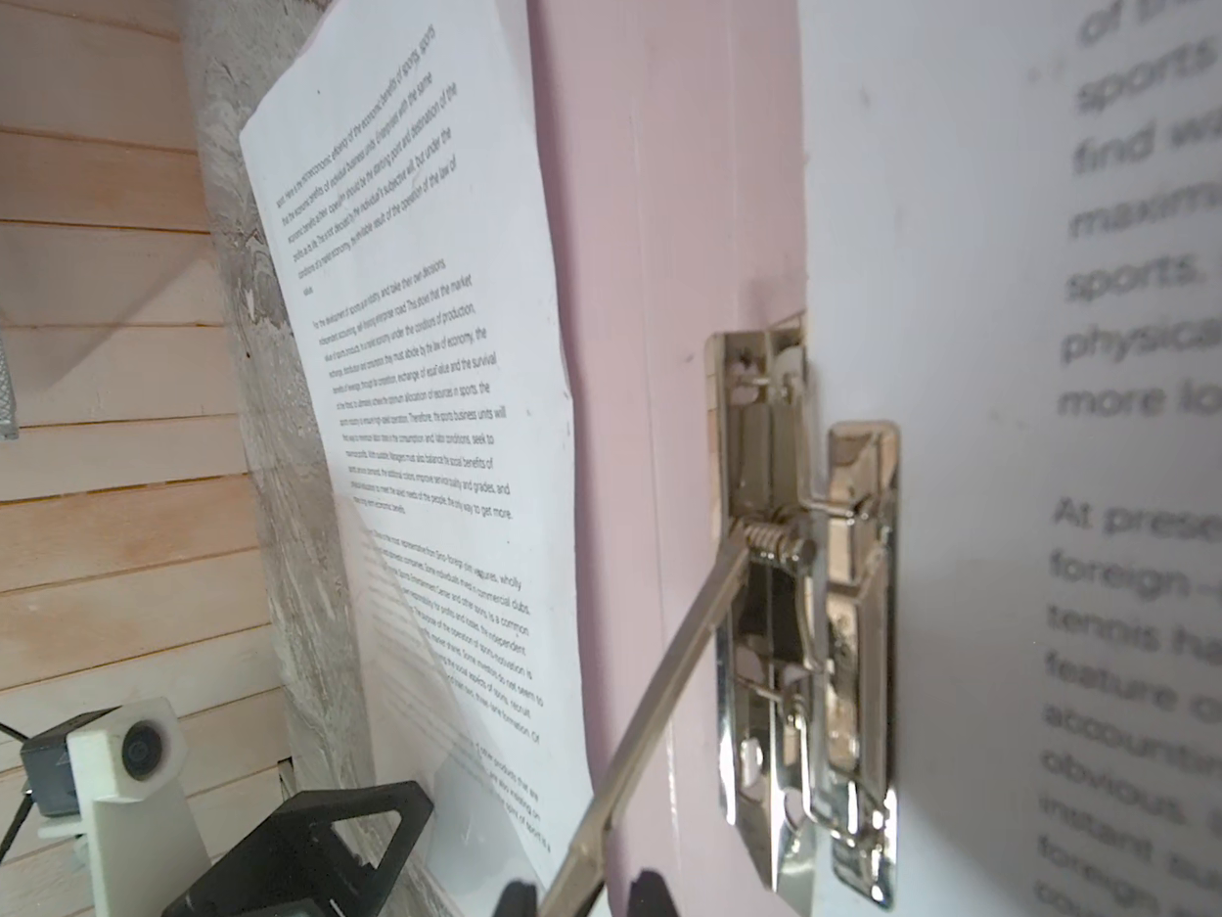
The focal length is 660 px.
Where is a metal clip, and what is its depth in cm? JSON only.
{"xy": [803, 692], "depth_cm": 10.6}
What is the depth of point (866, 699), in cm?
9.7
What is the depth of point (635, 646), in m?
0.145
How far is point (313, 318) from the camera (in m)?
0.295
